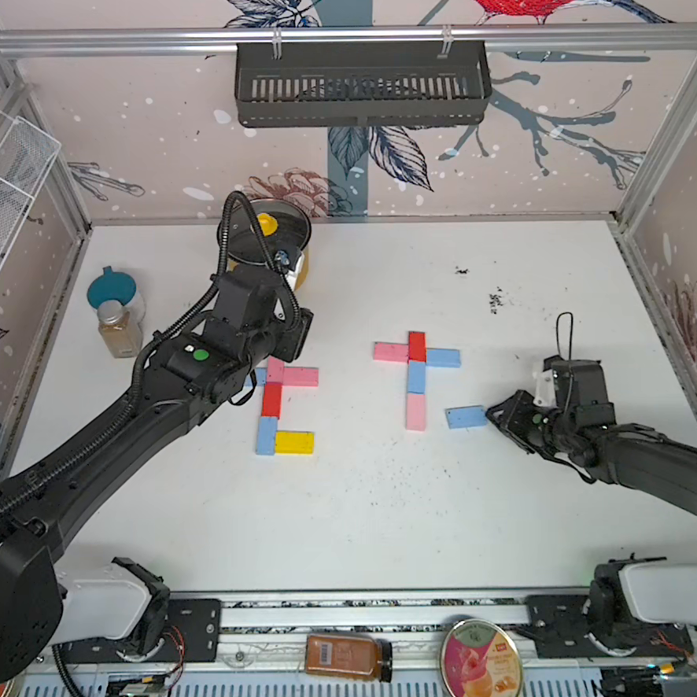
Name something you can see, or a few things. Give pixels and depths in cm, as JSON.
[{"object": "pink block right cluster", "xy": [382, 351], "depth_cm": 101.5}, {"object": "pink block", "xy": [293, 374], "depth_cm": 98.0}, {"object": "blue block right cluster", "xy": [451, 359], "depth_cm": 100.0}, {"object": "red block near yellow", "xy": [417, 348], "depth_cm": 101.9}, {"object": "brown spice jar", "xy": [120, 325], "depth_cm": 96.3}, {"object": "pink round cup lid", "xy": [481, 664], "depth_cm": 69.2}]
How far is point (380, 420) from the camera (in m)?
0.944
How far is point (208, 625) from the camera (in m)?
0.745
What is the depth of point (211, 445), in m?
0.913
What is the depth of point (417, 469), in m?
0.888
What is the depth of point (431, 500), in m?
0.858
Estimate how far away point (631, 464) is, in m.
0.622
